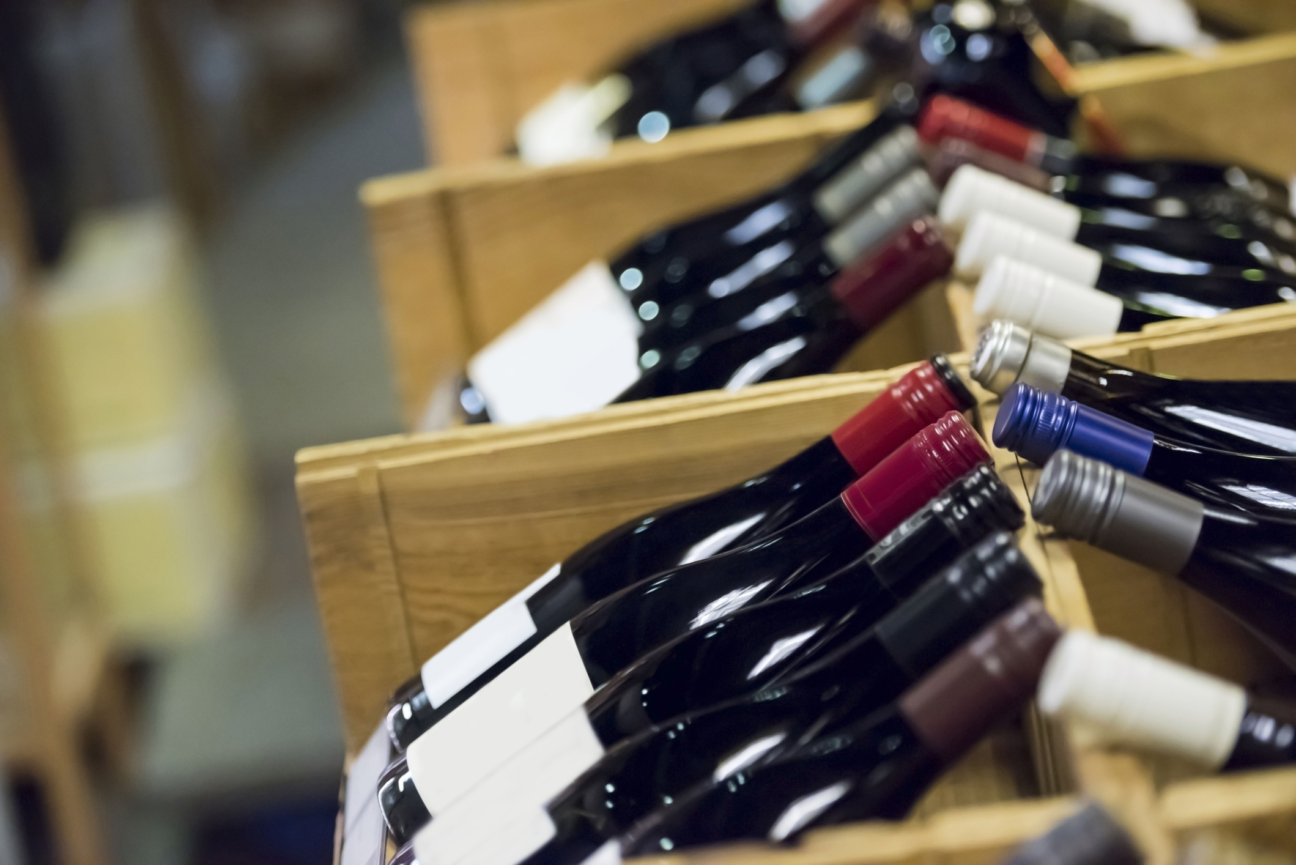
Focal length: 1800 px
the burgundy foil capsule @ (981,681) depth (from camera): 22.5 in
the point at (531,363) distance from lens: 35.2 in
the wine bottle @ (683,537) depth (from camera): 30.6 in
depth at the wooden crate @ (573,223): 41.3 in
which farther the bottle cap @ (1142,698) vs the dark glass wine bottle @ (676,613): the dark glass wine bottle
the point at (1173,534) distance to camera: 24.6 in
depth of the red foil capsule @ (914,475): 25.8 in
